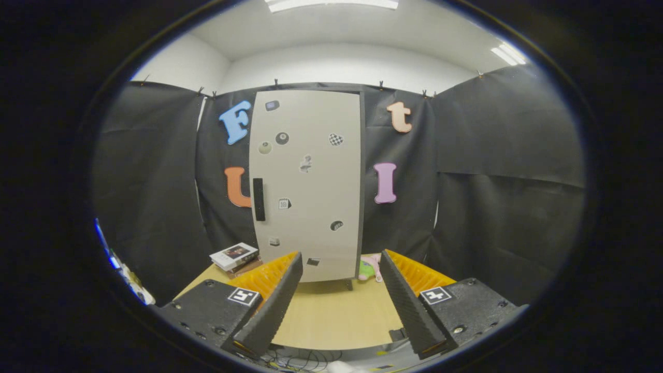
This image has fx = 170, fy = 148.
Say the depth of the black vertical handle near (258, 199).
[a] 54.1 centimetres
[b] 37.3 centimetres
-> a
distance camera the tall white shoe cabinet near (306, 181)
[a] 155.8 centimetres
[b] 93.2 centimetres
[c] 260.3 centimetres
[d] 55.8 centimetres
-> d
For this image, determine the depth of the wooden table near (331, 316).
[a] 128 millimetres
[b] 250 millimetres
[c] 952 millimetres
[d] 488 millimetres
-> d
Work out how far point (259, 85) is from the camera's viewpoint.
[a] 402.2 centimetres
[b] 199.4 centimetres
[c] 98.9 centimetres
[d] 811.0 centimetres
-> c
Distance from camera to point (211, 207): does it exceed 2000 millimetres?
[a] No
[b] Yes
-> a
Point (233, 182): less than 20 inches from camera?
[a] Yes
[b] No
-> b
